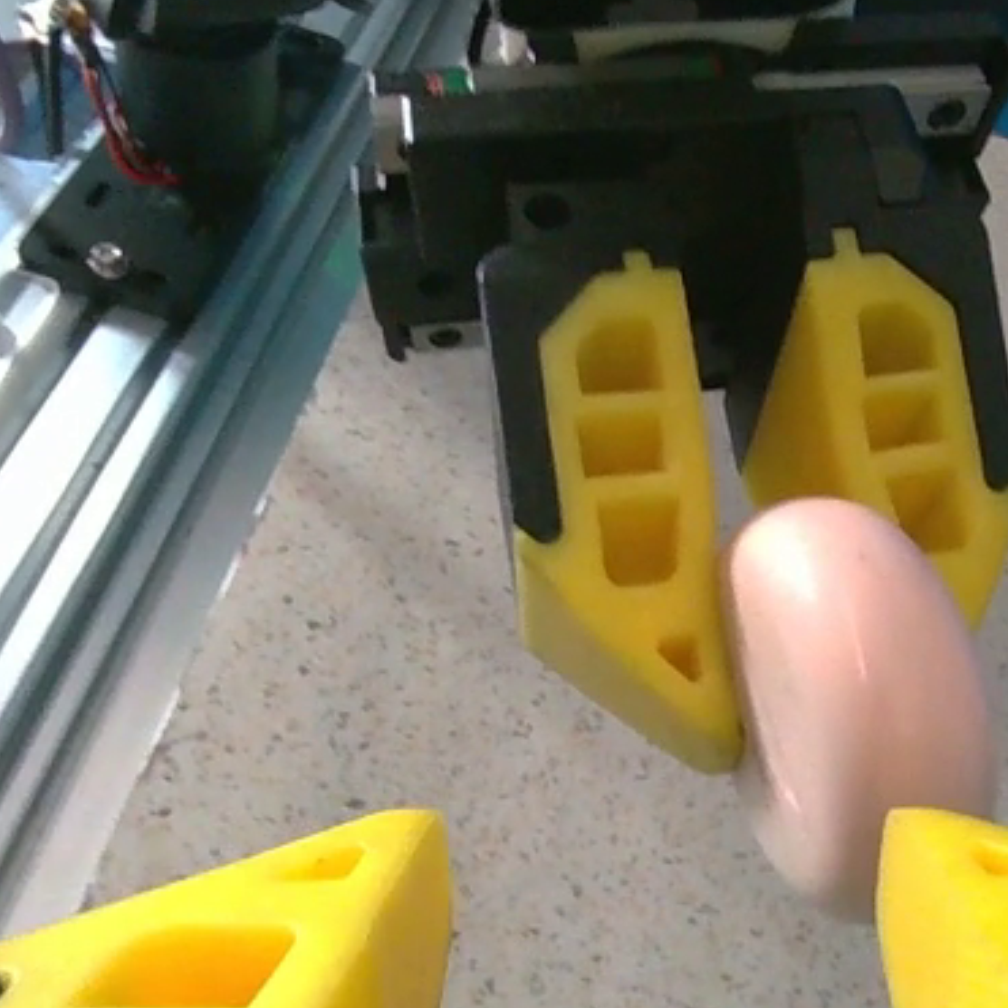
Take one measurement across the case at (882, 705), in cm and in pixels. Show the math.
Actual span ≈ 2.8 cm
Edge pixels: (744, 721), (987, 694)
Apparent span = √((987 − 744)² + (721 − 694)²) = 244 px
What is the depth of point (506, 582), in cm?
38.5
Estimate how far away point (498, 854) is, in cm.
32.7
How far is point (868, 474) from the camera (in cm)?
13.6
